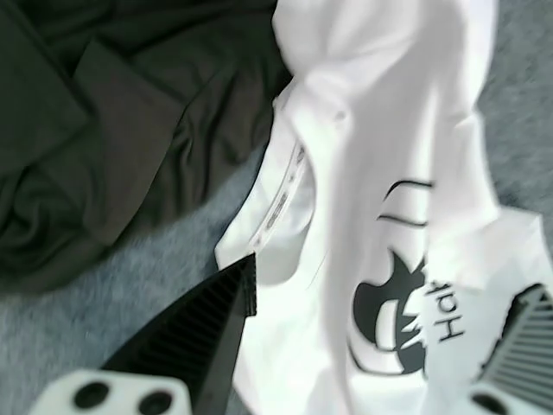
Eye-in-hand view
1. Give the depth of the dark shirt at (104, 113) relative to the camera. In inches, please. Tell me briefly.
8.8 inches or so.
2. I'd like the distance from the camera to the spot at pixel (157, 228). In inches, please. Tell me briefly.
The depth is 9.5 inches.
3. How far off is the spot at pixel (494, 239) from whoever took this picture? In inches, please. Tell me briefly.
Its depth is about 9.7 inches.
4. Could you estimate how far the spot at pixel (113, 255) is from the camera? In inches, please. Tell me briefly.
The spot at pixel (113, 255) sits about 9.6 inches away.
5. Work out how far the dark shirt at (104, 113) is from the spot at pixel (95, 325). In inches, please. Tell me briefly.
About 5.3 inches.
